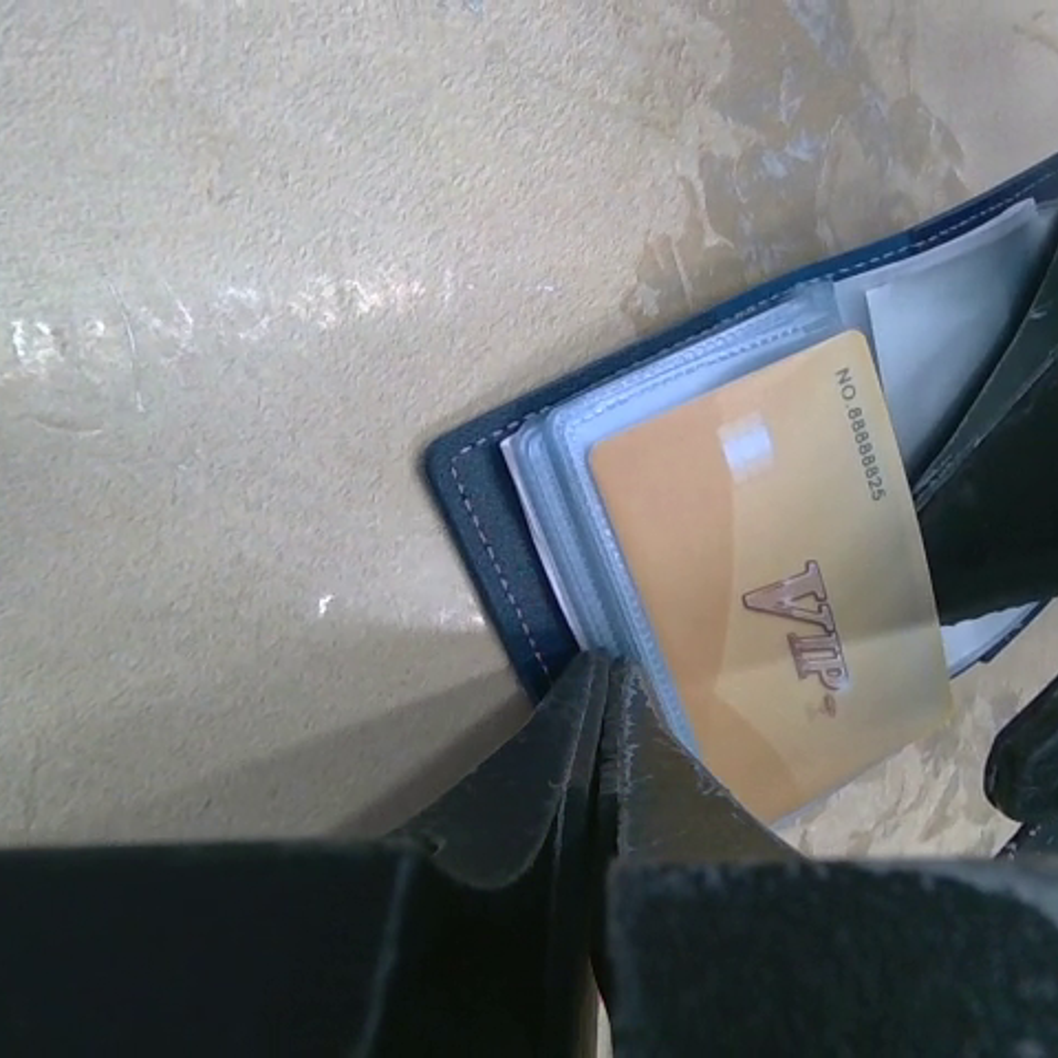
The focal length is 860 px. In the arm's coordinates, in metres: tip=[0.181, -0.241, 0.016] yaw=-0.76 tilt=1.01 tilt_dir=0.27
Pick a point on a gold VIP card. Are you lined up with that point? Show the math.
Gold VIP card: at (763, 585)
Where the gripper would land if lowered vertically: (586, 672)
Gap right in the image ~ 0.022 m
Gap up in the image ~ 0.016 m
Image right, in the arm's axes = (cos(yaw), sin(yaw)) = (cos(-0.76), sin(-0.76)) = (0.725, -0.689)
Image up, in the arm's axes = (-sin(yaw), cos(yaw)) = (0.689, 0.725)
Move = gap right * image right + gap up * image up = 0.022 * (0.725, -0.689) + 0.016 * (0.689, 0.725) = (0.027, -0.004) m
Goal = tip + move = (0.181, -0.241) + (0.027, -0.004) = (0.208, -0.245) m
Length of the move = sqrt(0.027**2 + (-0.004)**2) = 0.027 m
Lined up (within 0.02 m)? 0.027 >= 0.02, so no
